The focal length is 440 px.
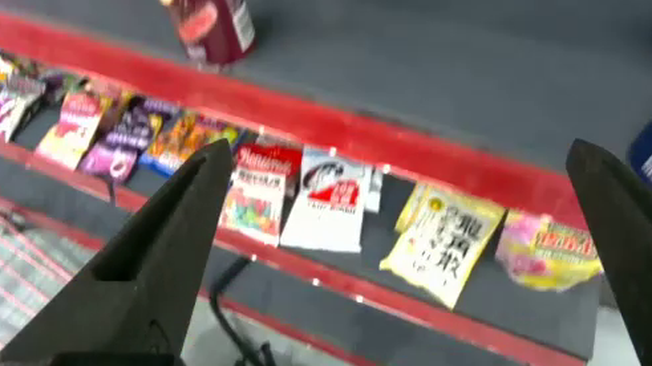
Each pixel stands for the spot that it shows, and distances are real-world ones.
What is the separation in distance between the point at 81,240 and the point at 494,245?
116.5 centimetres

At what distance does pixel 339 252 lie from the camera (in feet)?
2.41

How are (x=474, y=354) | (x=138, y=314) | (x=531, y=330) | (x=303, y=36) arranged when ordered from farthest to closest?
(x=474, y=354), (x=531, y=330), (x=303, y=36), (x=138, y=314)

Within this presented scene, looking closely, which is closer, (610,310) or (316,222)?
(316,222)

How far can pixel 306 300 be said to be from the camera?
3.694 ft

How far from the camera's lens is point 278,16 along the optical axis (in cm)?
43.0

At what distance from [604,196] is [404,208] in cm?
66.2

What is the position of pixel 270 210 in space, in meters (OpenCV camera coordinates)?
(-0.093, 0.048, 0.770)

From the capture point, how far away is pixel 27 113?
0.99 meters

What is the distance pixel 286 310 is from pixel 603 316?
2.758 ft

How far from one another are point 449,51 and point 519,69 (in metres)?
0.06

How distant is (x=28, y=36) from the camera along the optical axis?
1.571ft

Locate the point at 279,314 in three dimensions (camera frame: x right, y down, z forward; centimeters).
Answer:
(-11.2, 33.3, 112.3)

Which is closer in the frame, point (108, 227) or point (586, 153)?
point (586, 153)

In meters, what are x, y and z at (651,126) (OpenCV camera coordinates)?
(0.212, -0.036, 0.265)

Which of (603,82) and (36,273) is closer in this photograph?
(603,82)

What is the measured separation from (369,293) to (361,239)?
0.294ft

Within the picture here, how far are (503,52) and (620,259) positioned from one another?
320 mm

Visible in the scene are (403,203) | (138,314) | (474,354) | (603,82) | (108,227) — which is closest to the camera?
(138,314)

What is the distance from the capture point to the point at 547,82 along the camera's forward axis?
344 millimetres

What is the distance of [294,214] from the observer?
0.76 metres

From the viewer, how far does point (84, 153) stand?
36.21 inches

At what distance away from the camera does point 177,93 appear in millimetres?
422
